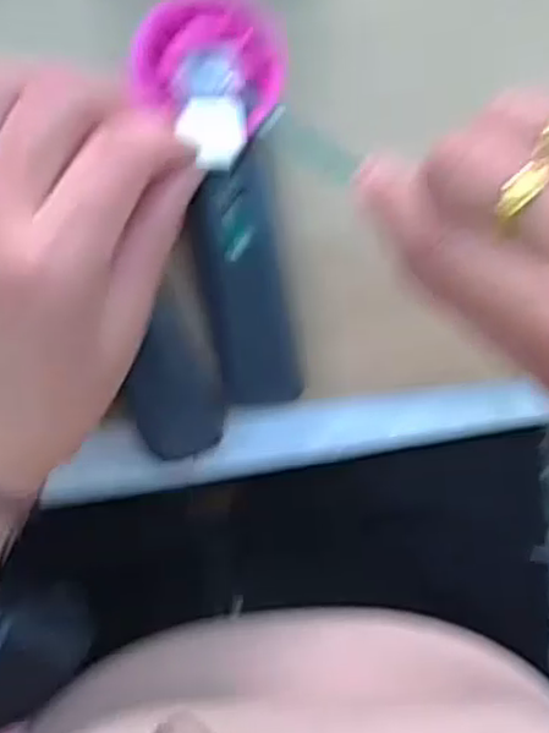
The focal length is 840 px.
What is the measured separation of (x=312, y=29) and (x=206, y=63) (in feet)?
0.256

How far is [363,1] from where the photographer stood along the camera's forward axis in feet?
1.243

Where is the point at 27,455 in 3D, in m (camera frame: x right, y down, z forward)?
(-0.085, 0.031, 0.286)

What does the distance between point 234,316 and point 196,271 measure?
0.024 metres

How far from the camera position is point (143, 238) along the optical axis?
28.8 cm

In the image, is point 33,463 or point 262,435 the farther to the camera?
point 262,435

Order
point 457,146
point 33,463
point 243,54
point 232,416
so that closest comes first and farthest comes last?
point 457,146 < point 33,463 < point 243,54 < point 232,416

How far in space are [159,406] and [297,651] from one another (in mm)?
134

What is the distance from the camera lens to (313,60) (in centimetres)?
37.9

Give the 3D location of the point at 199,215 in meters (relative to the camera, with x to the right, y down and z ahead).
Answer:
(-0.030, -0.059, 0.336)

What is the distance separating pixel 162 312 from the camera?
1.150ft

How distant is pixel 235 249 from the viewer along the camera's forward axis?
33.8 cm

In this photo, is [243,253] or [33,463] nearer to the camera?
[33,463]

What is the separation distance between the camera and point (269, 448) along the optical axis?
376mm

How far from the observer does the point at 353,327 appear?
389mm

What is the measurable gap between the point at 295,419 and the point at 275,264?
0.228 ft

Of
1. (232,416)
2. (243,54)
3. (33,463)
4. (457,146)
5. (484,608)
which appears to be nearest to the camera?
(457,146)

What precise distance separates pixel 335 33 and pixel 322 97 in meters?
0.028

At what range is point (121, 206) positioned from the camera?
0.262 m

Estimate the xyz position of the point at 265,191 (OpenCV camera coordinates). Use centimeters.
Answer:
(-0.4, -6.9, 33.9)

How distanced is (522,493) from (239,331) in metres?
0.307

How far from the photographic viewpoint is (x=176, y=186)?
29.6 centimetres
